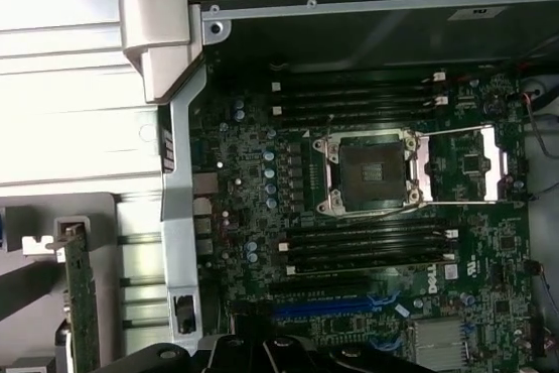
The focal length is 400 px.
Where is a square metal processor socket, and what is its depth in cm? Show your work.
Pixel: (374, 174)
Edge pixels: (341, 177), (405, 175)
Size in the image = √((405 - 341)² + (177 - 175)²) = 64 px
Real size ≈ 5.8 cm
Depth = focal length × real size / size in the image = 400 × 5.8 / 64 = 36.2 cm
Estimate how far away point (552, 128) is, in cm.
37.1
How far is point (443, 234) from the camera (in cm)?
34.7
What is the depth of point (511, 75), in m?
0.356
